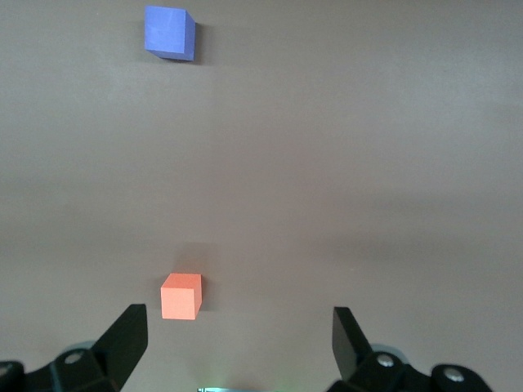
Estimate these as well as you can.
the sky-blue block vertical misalignment, end effector frame - up 273 mm
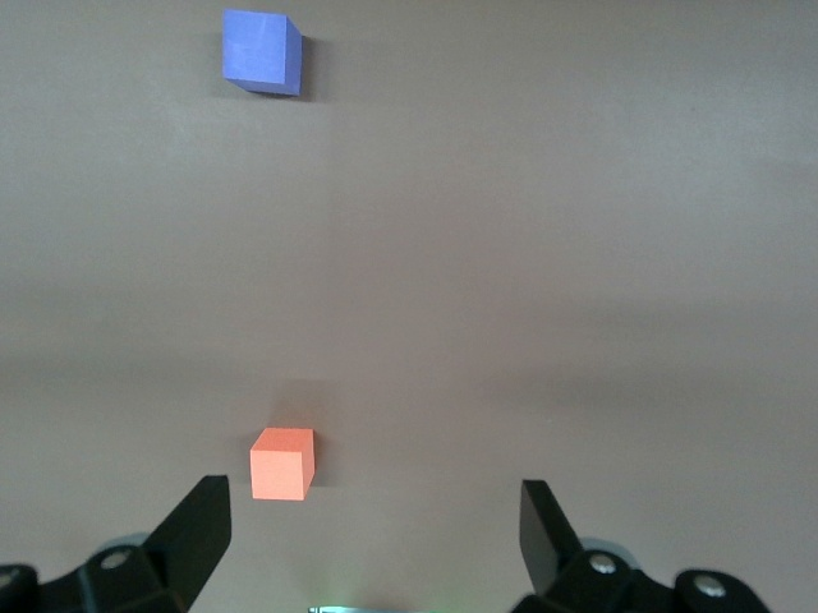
the sky-blue block vertical misalignment, end effector frame - up 273 mm
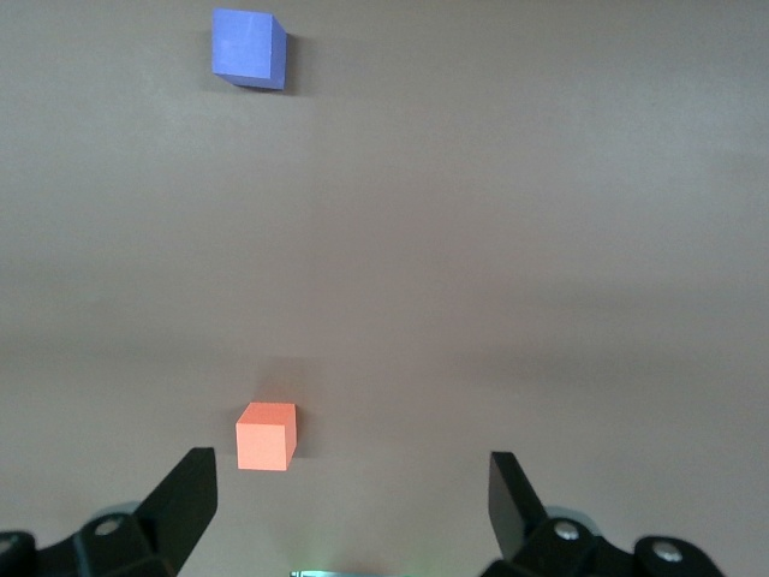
the sky-blue block vertical misalignment, end effector frame - up 273 mm
